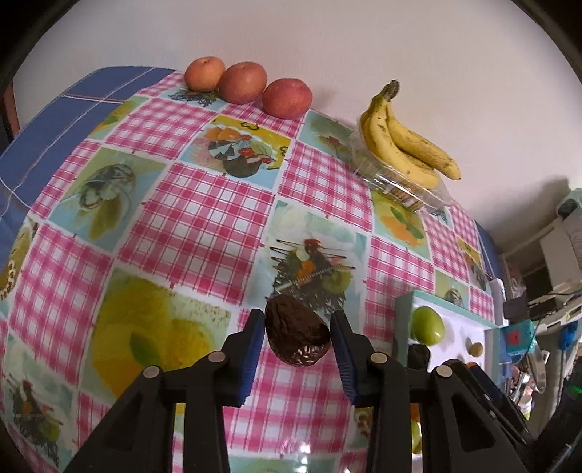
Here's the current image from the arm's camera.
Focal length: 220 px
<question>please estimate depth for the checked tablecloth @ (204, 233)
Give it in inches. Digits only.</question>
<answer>8</answer>
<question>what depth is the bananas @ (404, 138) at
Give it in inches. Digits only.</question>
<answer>11</answer>
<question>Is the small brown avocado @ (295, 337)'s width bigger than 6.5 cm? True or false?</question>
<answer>false</answer>
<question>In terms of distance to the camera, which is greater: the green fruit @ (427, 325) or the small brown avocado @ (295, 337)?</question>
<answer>green fruit</answer>
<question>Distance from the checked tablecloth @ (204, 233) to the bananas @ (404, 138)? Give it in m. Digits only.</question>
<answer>0.30</answer>
